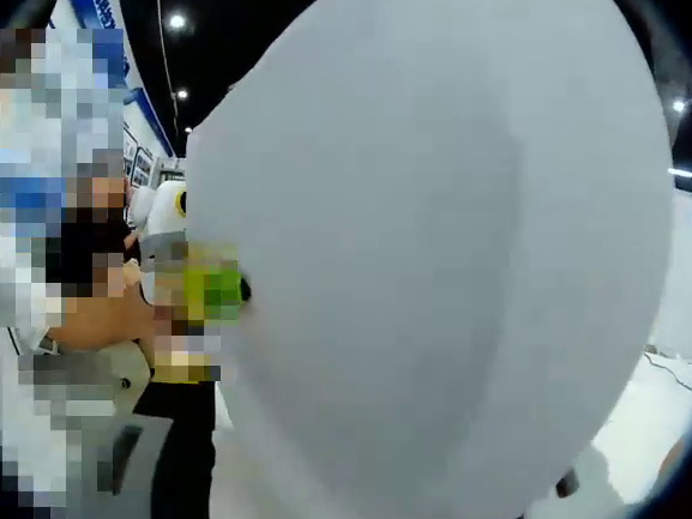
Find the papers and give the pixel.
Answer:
(434, 263)

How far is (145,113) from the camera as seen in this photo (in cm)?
210.5

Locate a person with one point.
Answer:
(38,275)

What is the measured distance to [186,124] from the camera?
342.1cm

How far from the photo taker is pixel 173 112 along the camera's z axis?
294.8 cm

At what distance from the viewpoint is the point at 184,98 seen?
2.639 m
